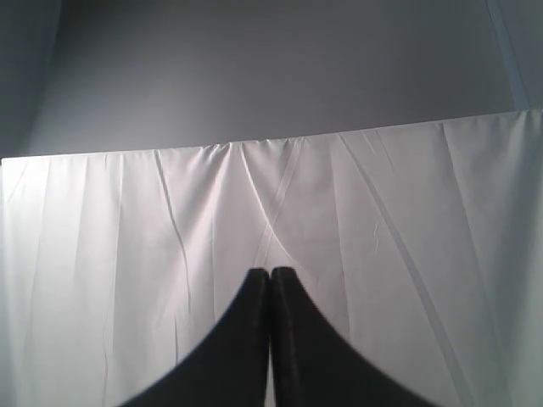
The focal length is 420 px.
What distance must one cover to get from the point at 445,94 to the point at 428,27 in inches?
8.62

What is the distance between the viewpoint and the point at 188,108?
4.126ft

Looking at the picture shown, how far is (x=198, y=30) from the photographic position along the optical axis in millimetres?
1363

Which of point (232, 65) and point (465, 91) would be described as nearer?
point (465, 91)

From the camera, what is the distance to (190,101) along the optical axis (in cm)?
126.7

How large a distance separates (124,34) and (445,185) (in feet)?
3.801

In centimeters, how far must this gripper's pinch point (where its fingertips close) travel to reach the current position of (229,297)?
84.1

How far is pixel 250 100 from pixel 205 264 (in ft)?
1.645

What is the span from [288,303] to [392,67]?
1.134m

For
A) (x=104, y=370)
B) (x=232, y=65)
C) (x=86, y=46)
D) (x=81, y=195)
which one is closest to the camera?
(x=104, y=370)

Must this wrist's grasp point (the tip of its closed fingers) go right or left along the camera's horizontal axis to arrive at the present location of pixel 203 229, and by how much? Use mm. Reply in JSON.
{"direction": "left", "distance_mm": 159}

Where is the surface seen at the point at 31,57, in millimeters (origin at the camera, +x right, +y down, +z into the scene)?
(-822, -444, 1454)

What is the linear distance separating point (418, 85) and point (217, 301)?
73.8 centimetres

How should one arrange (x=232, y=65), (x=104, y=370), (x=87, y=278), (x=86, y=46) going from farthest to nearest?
(x=86, y=46) > (x=232, y=65) > (x=87, y=278) > (x=104, y=370)

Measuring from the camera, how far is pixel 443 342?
80.3 centimetres

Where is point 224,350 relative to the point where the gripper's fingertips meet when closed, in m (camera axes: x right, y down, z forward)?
(-0.008, -0.002, -0.044)

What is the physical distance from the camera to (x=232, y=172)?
1.026 meters

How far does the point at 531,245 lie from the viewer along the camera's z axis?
0.824 metres

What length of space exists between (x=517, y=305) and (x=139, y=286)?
0.799 meters

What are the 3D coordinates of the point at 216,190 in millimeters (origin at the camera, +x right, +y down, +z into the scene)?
(-131, 11, 1021)

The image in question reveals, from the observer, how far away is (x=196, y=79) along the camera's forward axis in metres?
1.292

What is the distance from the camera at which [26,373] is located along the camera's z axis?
99.5 cm

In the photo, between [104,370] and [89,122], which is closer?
[104,370]

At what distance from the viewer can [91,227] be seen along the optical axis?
1076 millimetres

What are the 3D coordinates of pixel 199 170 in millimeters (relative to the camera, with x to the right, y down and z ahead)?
(-177, -40, 1049)

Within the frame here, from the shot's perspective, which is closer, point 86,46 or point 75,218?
point 75,218

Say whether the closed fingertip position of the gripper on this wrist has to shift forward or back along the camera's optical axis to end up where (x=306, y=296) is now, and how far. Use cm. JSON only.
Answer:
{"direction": "back", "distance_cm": 2.4}
